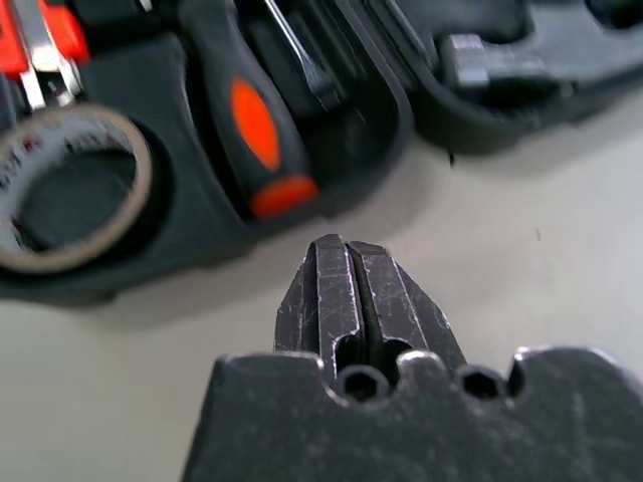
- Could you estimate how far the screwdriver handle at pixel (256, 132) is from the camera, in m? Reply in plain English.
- The screwdriver handle at pixel (256, 132) is at a depth of 0.124 metres.
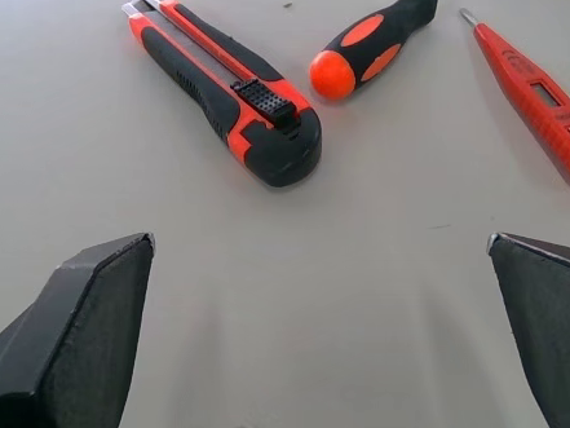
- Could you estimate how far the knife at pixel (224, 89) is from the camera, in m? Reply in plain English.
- The knife at pixel (224, 89) is at a depth of 0.211 metres.
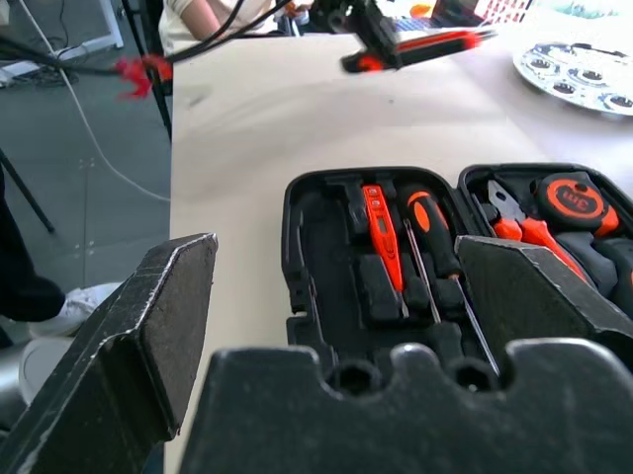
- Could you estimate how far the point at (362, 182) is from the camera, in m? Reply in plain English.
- The point at (362, 182) is at a depth of 0.329 metres.
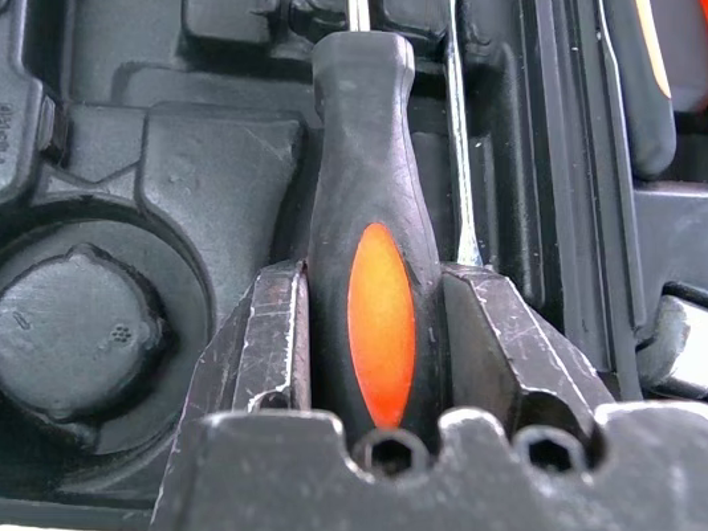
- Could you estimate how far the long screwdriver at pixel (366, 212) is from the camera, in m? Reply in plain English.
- The long screwdriver at pixel (366, 212) is at a depth of 0.087 metres.
